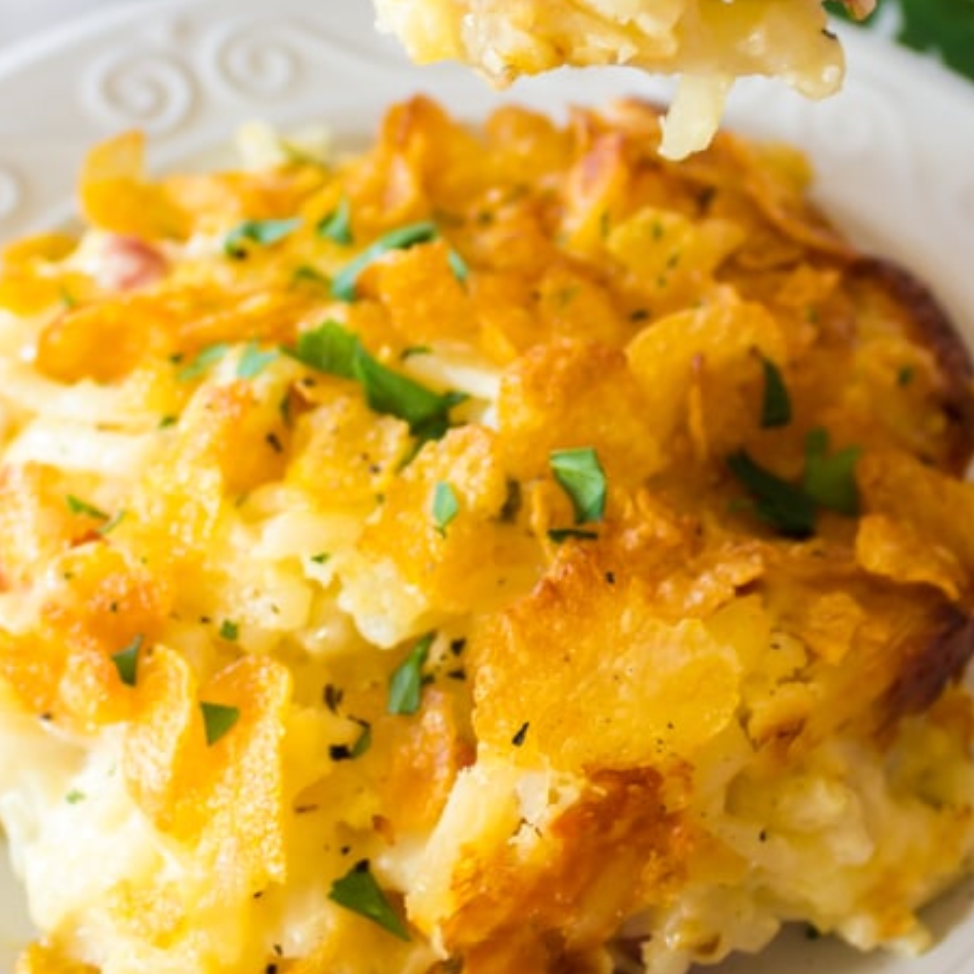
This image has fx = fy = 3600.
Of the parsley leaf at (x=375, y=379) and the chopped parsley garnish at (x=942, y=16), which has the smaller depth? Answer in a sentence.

The parsley leaf is the nearer one.

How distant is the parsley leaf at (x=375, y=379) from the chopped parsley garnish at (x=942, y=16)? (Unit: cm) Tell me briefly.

Roughly 12.8 cm in a straight line.

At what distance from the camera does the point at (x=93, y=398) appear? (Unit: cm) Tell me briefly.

Approximately 36.8 cm.

